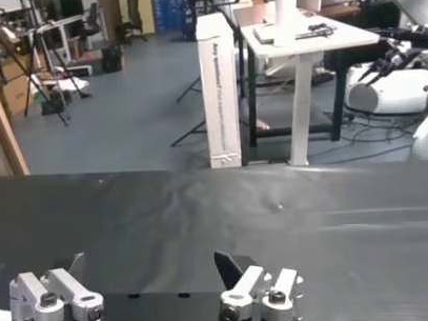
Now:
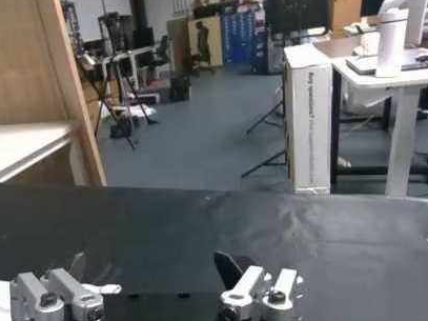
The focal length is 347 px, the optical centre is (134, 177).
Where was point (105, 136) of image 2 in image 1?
[37, 113]
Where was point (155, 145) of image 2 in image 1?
[87, 120]
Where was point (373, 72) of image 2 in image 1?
[272, 41]
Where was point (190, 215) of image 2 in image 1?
[81, 200]
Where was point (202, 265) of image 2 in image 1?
[83, 252]
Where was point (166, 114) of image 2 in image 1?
[99, 86]
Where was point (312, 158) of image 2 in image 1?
[223, 127]
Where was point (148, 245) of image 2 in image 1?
[35, 236]
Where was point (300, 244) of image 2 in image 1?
[175, 222]
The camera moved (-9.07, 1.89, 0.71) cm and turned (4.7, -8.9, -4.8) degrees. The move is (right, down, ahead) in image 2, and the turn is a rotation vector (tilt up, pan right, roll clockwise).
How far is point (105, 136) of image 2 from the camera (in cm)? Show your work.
Same point in image 1: (37, 113)
Lens distortion: small
Corrected for the turn = (37, 113) rotated by (-4.7, 8.9, 4.8) degrees = (98, 138)
Disparity in x = 98 - 105 = -7 px, too small to triangulate
Estimated depth ~ 407.3 cm
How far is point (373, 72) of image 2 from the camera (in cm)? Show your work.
Same point in image 1: (272, 41)
Lens distortion: small
Corrected for the turn = (272, 41) rotated by (-4.7, 8.9, 4.8) degrees = (345, 78)
Disparity in x = 345 - 373 = -28 px
Pixels from centre = 345 - 134 = 211 px
Depth = (focal length * move right - pixels from centre * move ahead) / disparity = (347 * (-9.07) - 211 * 0.71) / (-28) = (-3147.29 - 149.81) / (-28) = -3297.1 / (-28) = 117.8 cm
